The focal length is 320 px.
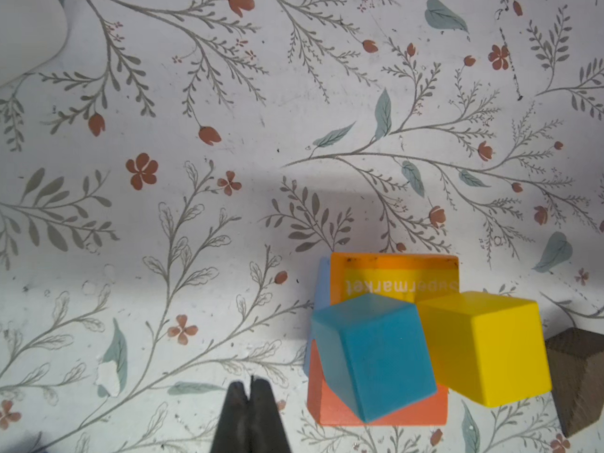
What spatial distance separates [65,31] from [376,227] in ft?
0.631

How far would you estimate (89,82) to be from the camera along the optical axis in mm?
145

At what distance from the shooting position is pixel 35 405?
5.30 inches

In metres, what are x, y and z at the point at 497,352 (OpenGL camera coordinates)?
(0.066, -0.041, -0.124)

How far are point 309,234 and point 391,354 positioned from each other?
0.084 m

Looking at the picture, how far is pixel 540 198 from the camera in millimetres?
236

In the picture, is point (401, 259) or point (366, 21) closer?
point (401, 259)

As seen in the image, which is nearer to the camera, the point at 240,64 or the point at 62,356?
the point at 62,356

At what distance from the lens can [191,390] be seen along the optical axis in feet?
0.521

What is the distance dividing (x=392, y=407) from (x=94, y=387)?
5.32 inches

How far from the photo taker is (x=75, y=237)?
0.142 m

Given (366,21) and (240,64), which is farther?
(366,21)

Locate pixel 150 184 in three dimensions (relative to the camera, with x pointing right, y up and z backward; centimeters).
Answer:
(-7.9, 2.0, -15.4)

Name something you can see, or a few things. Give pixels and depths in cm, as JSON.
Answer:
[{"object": "teal cube", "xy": [372, 354], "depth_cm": 10.8}]

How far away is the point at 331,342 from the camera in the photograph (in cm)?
11.6

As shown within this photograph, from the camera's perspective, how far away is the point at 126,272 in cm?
14.9

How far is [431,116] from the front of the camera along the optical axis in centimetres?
21.1

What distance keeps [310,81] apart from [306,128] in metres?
0.026
